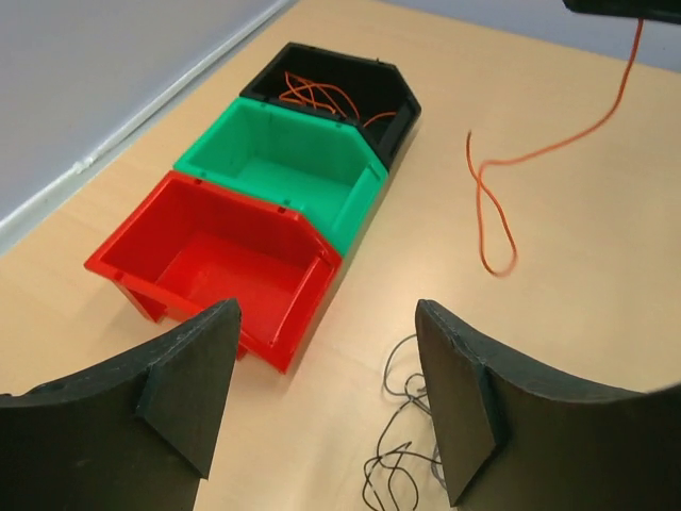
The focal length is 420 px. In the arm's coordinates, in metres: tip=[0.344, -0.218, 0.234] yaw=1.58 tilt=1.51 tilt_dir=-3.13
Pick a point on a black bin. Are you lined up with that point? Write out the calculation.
Black bin: pixel (375, 84)
Spot straight below the gripper: (350, 444)
Offset right in the image ≈ 0.038 m
Offset up in the image ≈ 0.378 m
Image right, in the arm's axes = (cos(yaw), sin(yaw)) = (cos(1.58), sin(1.58)) = (-0.009, 1.000)
Image up, in the arm's axes = (-sin(yaw), cos(yaw)) = (-1.000, -0.009)
Move = offset right · image right + offset up · image up = 0.038 · (-0.009, 1.000) + 0.378 · (-1.000, -0.009) = (-0.378, 0.035) m
Target = tip + move = (0.344, -0.218) + (-0.378, 0.035) = (-0.034, -0.183) m
Distance to move = √((-0.378)² + 0.035²) = 0.380 m
Lined up (within 0.02 m)? 0.380 ≥ 0.02, so no
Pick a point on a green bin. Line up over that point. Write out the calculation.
Green bin: pixel (305, 164)
Spot straight below the gripper: (350, 444)
Offset right in the image ≈ -0.044 m
Offset up in the image ≈ 0.290 m
Image right, in the arm's axes = (cos(yaw), sin(yaw)) = (cos(1.58), sin(1.58)) = (-0.009, 1.000)
Image up, in the arm's axes = (-sin(yaw), cos(yaw)) = (-1.000, -0.009)
Move = offset right · image right + offset up · image up = -0.044 · (-0.009, 1.000) + 0.290 · (-1.000, -0.009) = (-0.290, -0.047) m
Target = tip + move = (0.344, -0.218) + (-0.290, -0.047) = (0.054, -0.265) m
Distance to move = √((-0.290)² + (-0.047)²) = 0.294 m
Lined up before moving (within 0.02 m)? 0.294 ≥ 0.02, so no
